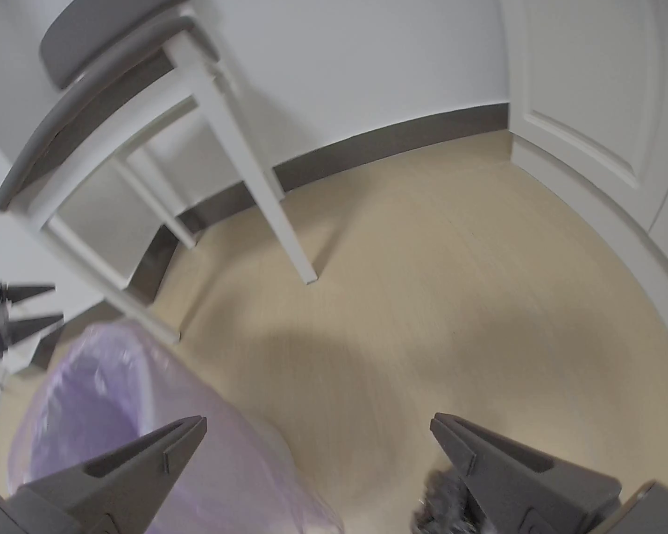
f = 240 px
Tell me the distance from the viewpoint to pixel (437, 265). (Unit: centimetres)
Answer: 40.3 cm
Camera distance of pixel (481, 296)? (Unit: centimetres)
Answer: 34.1 cm
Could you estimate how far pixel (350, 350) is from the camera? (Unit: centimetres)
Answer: 34.2 cm
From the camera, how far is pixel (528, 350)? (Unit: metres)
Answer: 0.265 m
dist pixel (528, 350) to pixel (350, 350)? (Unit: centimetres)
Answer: 25.4 cm
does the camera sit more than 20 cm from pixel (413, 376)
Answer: yes
